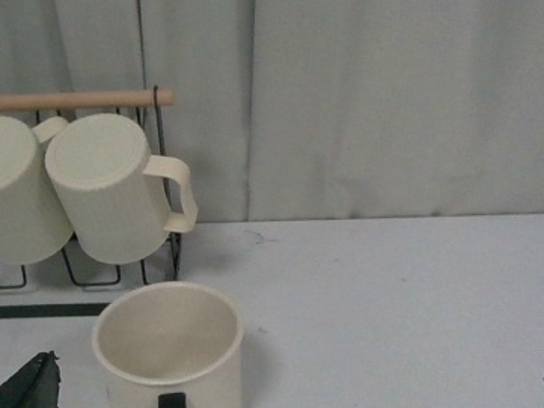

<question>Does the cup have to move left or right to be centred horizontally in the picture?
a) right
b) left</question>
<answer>a)</answer>
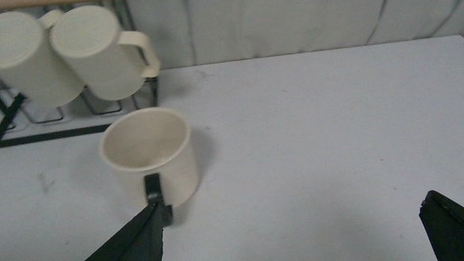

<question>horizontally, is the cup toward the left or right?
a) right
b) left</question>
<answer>b)</answer>
